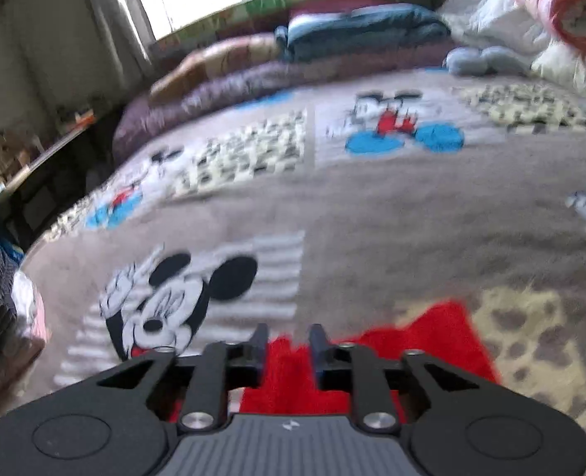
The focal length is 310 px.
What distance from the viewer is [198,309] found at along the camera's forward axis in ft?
0.923

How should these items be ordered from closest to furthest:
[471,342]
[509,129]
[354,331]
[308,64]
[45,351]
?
[471,342], [354,331], [45,351], [509,129], [308,64]

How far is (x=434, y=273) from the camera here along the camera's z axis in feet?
0.764

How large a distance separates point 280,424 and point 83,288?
0.465m

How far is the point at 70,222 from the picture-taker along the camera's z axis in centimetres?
68.2

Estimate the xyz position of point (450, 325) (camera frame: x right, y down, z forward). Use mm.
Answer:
(102, 55, 176)

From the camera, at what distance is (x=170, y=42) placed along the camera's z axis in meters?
1.207

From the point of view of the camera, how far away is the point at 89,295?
37.2cm

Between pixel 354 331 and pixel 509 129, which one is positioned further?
pixel 509 129

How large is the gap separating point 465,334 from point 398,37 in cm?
99.1

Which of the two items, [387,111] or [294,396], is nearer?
[294,396]

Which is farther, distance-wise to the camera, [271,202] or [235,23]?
[235,23]

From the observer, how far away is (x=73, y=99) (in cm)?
138.6

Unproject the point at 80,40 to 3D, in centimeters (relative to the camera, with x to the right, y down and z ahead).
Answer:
(-116.3, -112.6, 114.9)

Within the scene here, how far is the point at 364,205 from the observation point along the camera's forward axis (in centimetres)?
33.0

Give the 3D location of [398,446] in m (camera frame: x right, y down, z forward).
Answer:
(0.021, 0.039, 0.047)

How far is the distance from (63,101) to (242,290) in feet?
6.525

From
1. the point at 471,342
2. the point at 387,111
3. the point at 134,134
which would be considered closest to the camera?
the point at 471,342

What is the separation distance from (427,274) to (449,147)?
0.238 metres

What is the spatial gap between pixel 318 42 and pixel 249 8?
55.6cm

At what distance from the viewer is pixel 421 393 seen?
63mm

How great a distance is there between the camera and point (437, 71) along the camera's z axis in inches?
28.44

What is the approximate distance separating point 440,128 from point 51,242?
90.0 centimetres
